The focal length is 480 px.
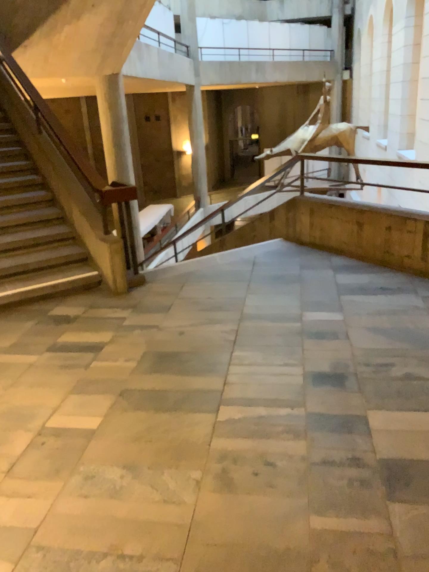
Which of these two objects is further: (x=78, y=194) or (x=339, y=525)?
(x=78, y=194)

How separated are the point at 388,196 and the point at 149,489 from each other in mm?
3450

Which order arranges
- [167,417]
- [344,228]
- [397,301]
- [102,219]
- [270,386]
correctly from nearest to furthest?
[167,417]
[270,386]
[397,301]
[102,219]
[344,228]

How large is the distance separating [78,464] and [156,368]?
2.92 feet

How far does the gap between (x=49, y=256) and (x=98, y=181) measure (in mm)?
888

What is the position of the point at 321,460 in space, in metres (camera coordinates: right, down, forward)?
(0.48, 0.81, 2.14)

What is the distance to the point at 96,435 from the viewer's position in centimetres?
242

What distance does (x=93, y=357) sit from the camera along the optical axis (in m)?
3.21

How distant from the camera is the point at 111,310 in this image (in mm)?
3967

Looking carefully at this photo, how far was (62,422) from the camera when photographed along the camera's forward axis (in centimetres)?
254

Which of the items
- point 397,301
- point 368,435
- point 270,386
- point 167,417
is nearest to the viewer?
point 368,435

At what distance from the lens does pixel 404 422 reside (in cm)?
234

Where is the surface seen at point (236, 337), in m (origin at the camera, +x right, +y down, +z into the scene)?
(0.16, 0.40, 3.36)

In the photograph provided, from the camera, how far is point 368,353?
3.00 m

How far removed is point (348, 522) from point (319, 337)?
1550mm

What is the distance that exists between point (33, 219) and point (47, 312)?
138 centimetres

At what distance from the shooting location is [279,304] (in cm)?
386

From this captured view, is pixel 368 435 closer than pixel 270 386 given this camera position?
Yes

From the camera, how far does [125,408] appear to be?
263 cm

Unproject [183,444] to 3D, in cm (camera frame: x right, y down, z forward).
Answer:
(-15, 80, 231)

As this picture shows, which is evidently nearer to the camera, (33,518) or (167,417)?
(33,518)

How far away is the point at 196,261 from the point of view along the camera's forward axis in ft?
16.4

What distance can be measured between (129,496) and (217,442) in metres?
0.48
